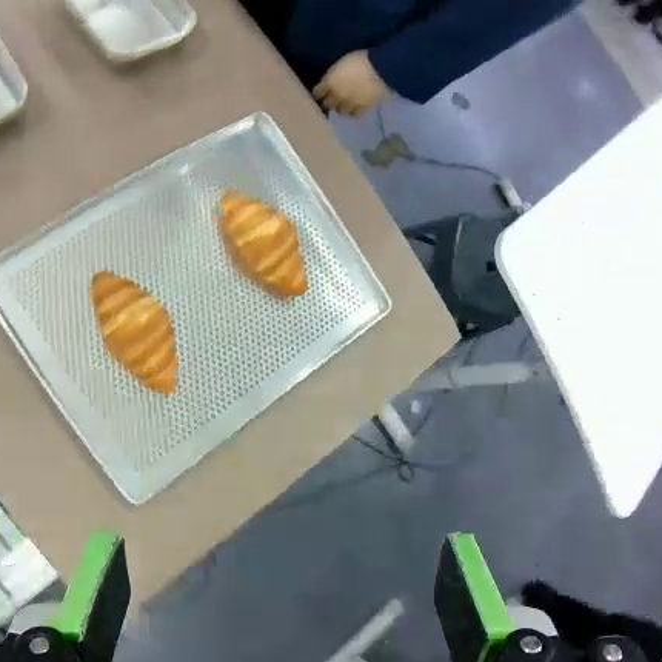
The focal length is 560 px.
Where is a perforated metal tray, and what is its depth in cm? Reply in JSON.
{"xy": [250, 345], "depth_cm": 64.1}
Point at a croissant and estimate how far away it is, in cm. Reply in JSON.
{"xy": [134, 322], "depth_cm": 54.6}
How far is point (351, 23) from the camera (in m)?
0.696
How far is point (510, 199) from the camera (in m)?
1.944
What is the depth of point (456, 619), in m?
0.115
